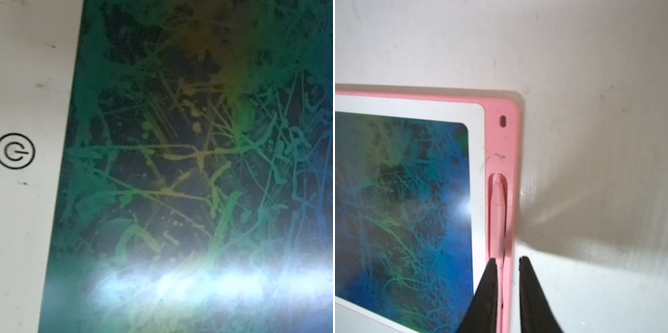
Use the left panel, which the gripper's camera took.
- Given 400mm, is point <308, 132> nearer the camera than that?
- Yes
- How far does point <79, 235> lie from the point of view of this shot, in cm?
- 18.9cm
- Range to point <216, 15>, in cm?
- 16.5cm
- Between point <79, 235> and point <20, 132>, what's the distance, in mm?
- 43mm
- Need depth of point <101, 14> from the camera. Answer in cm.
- 16.8cm
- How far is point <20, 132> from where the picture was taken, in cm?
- 18.0cm
